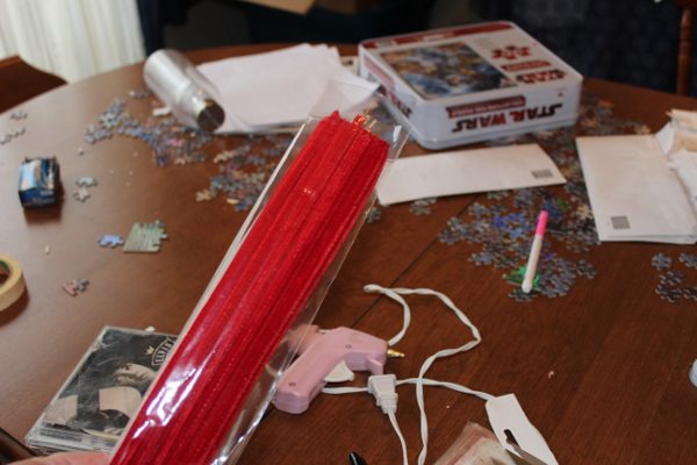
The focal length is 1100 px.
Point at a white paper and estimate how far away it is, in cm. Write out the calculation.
Position in the image: (468, 172)
Edges: (380, 184), (552, 163)
Span in the image = sqrt((552 - 380)^2 + (184 - 163)^2) = 173 px
Physical span: about 20.4 cm
Depth = focal length * physical span / span in the image = 1100 * 20.4 / 173 = 129.7 cm
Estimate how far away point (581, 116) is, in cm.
139.9
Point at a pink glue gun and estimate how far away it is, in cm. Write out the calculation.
Position in the image: (327, 363)
Edges: (273, 400), (376, 337)
Span in the image = sqrt((376 - 273)^2 + (400 - 337)^2) = 121 px
Physical span: about 11.5 cm
Depth = focal length * physical span / span in the image = 1100 * 11.5 / 121 = 104.5 cm
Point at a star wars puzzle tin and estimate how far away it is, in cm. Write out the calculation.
Position in the image: (471, 84)
Edges: (361, 72), (580, 93)
Span in the image = sqrt((580 - 361)^2 + (93 - 72)^2) = 220 px
Physical span: about 27.3 cm
Depth = focal length * physical span / span in the image = 1100 * 27.3 / 220 = 136.5 cm
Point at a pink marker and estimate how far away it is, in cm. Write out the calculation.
Position in the image: (534, 252)
Edges: (525, 292), (544, 210)
Span in the image = sqrt((544 - 525)^2 + (292 - 210)^2) = 84 px
Physical span: about 8.8 cm
Depth = focal length * physical span / span in the image = 1100 * 8.8 / 84 = 115.2 cm
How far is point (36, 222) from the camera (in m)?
1.219
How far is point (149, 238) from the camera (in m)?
1.195
